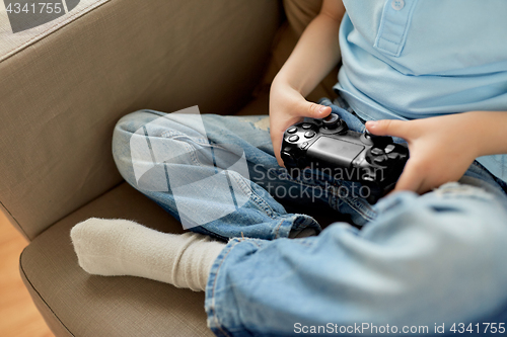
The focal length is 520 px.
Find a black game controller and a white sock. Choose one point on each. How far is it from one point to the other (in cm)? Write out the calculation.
Black game controller: pixel (344, 154), depth ≈ 63.2 cm
White sock: pixel (143, 252), depth ≈ 69.1 cm
Difference across the image ≈ 28.5 cm
Depth difference = 69.1 - 63.2 = 5.9 cm
Distance = √(difference across the image² + depth difference²) = √(28.5² + 5.9²) = 29.1 cm
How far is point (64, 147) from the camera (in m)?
0.77
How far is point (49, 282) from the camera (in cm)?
73.7
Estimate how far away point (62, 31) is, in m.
0.71
